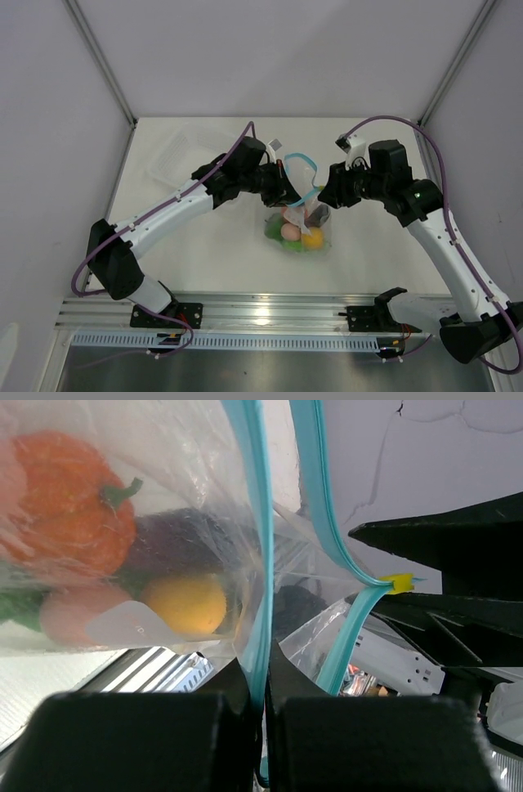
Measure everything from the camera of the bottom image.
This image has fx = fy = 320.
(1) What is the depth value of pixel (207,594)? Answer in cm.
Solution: ~18.3 centimeters
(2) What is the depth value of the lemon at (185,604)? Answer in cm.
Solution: ~17.7 centimeters
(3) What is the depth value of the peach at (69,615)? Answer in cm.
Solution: ~19.1 centimeters
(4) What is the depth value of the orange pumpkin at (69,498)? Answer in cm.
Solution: ~16.0 centimeters
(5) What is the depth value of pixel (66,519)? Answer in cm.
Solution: ~15.9 centimeters
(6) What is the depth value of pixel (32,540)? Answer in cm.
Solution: ~16.2 centimeters
